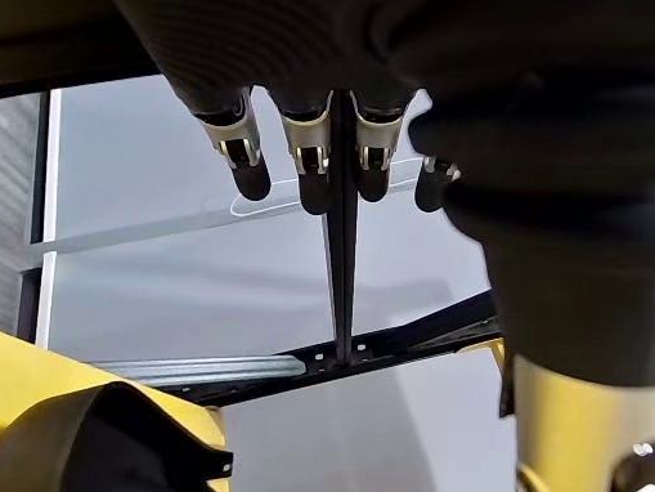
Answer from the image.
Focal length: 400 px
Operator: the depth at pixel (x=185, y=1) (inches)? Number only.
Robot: 2.7
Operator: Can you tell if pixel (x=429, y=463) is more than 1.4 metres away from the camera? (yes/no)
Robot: no
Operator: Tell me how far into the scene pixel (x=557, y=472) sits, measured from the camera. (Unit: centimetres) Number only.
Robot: 7.0
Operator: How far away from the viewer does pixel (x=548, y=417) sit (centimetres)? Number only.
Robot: 6.8
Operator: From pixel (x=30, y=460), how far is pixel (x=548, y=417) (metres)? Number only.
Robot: 0.171
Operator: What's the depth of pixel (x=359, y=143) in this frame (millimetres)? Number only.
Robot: 159
